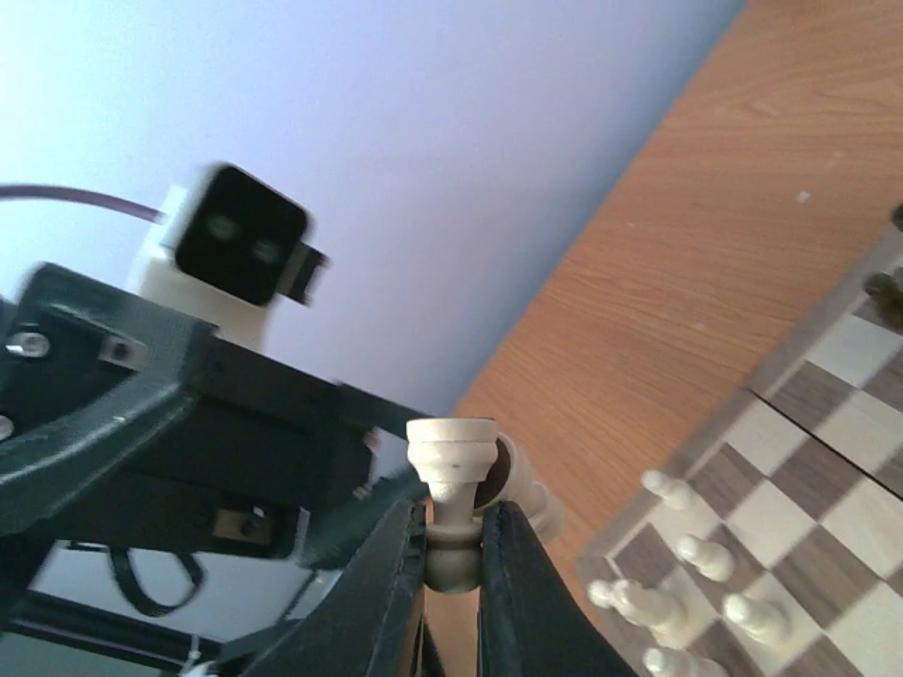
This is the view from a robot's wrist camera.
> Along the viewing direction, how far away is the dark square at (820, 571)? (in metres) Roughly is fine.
about 0.22m
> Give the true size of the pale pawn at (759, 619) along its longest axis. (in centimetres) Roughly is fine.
about 3cm
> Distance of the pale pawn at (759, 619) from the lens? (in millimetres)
about 217mm
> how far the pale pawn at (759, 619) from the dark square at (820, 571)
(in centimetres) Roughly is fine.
about 3cm
